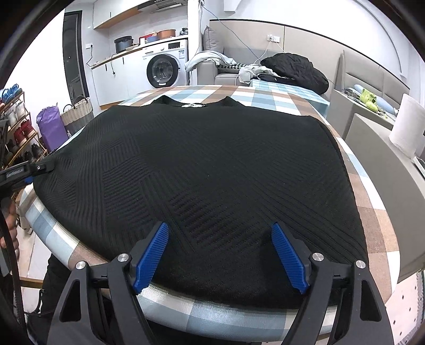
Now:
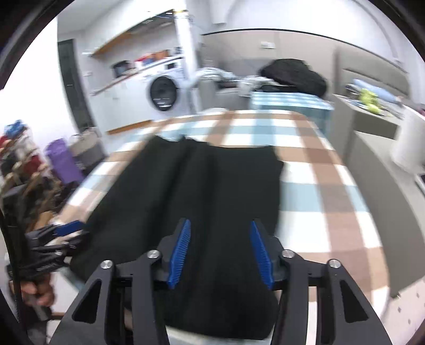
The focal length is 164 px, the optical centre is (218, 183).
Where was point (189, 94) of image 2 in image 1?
[188, 74]
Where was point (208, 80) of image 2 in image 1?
[209, 63]
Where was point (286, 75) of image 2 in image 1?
[288, 68]
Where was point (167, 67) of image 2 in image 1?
[170, 46]
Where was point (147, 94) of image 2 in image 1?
[146, 70]
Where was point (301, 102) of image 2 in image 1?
[300, 93]
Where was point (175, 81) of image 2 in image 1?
[176, 61]
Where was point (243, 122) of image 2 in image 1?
[241, 94]
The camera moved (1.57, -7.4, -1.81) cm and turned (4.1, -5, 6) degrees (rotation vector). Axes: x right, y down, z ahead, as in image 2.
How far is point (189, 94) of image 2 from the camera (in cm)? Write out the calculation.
In image 1: (188, 74)
Lens distortion: too large to triangulate
Depth by eye ≈ 213.5 cm
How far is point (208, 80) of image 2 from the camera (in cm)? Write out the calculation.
In image 1: (209, 63)
Lens distortion: too large to triangulate
Depth by eye ≈ 168.9 cm
